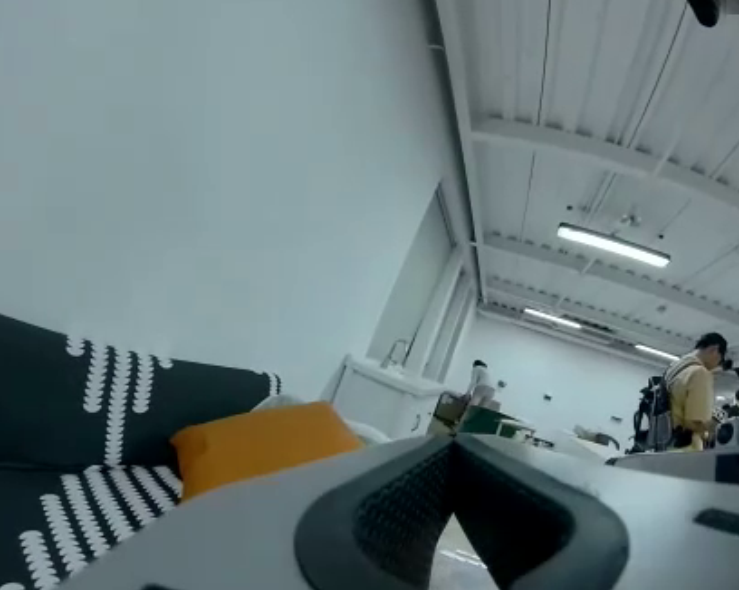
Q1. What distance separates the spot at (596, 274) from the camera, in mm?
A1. About 2662 millimetres.

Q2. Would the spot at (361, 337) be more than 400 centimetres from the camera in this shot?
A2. No

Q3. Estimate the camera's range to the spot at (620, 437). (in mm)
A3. Roughly 3217 millimetres from the viewpoint.

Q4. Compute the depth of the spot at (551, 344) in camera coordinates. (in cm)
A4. Close to 412.5 centimetres.

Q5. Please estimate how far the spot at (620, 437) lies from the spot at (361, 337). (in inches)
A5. approx 207.6 inches

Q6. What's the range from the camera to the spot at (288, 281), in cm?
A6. Looks like 114.3 centimetres.

